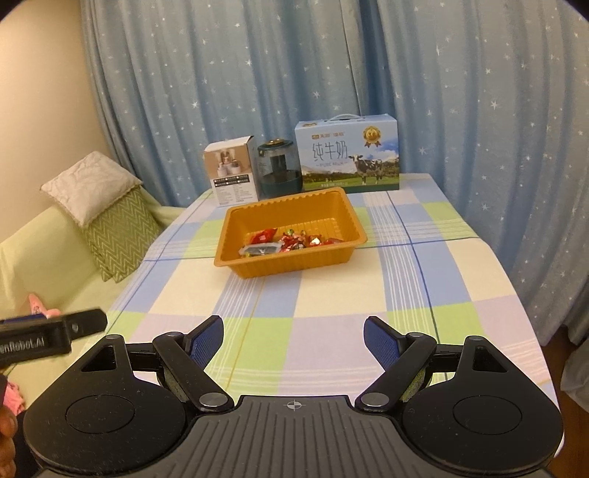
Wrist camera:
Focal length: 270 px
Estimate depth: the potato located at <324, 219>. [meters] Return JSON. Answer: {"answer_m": null}
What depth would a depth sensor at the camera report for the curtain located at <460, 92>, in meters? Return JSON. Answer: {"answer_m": 0.626}
